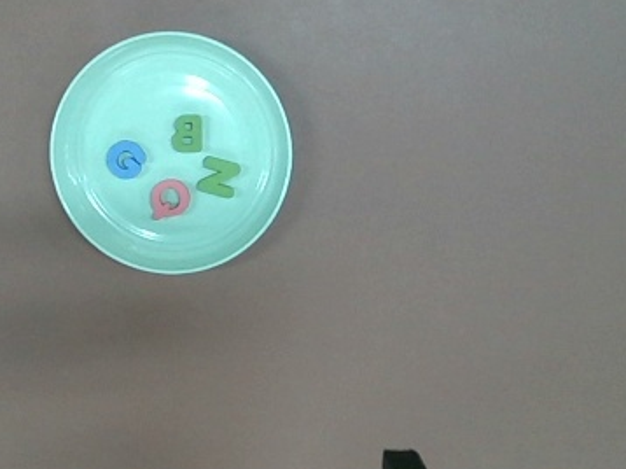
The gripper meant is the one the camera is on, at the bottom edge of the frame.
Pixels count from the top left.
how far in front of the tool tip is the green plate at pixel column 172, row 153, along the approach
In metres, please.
0.423 m more.

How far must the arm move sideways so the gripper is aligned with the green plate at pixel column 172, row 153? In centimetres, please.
That's 3.2 cm to the left.

